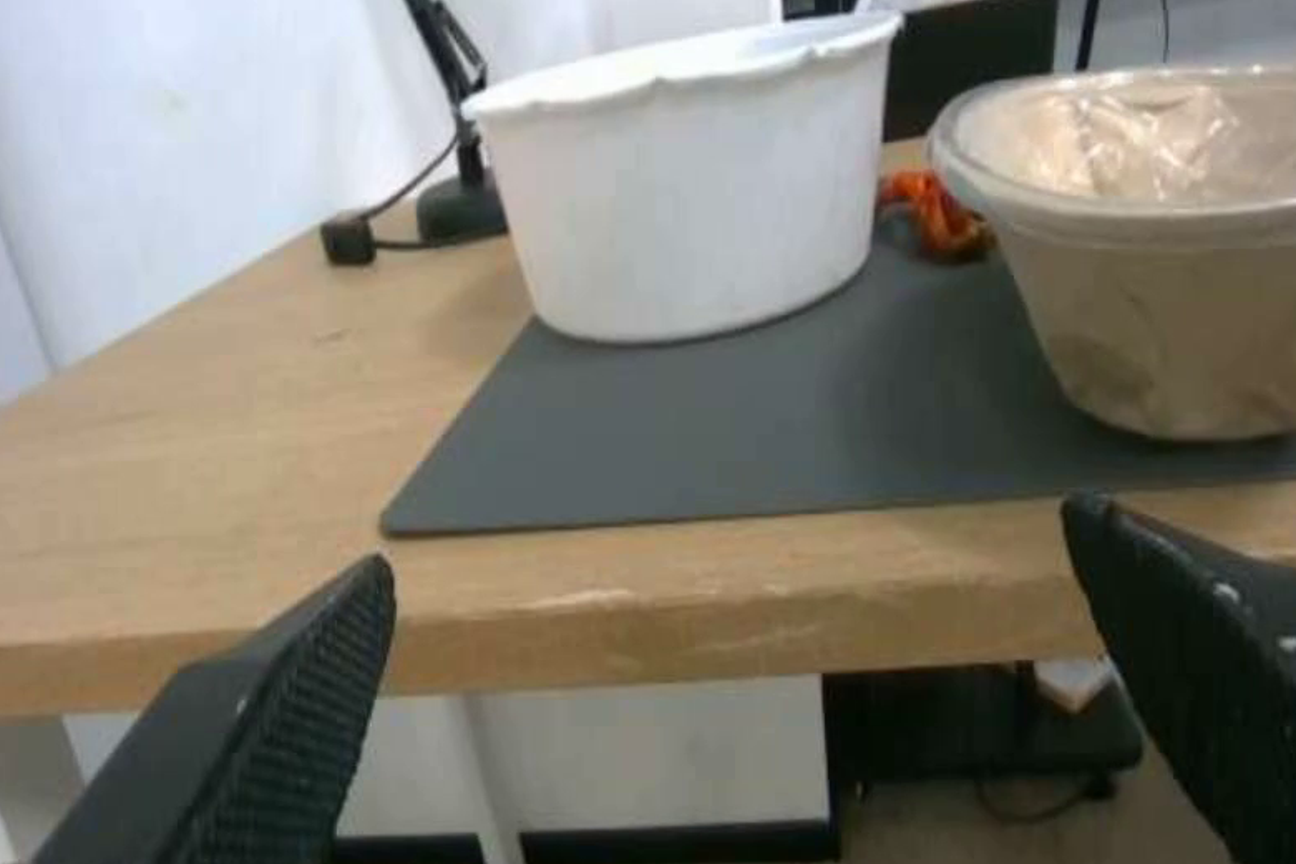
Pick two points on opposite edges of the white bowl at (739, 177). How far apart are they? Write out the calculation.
Actual size ≈ 17.8 cm
Edge pixels: (508, 220), (877, 153)
Size in the image = √((877 − 508)² + (220 − 153)²) = 375 px
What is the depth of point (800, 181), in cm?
35.1
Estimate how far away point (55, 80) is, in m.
0.852
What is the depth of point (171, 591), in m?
0.271
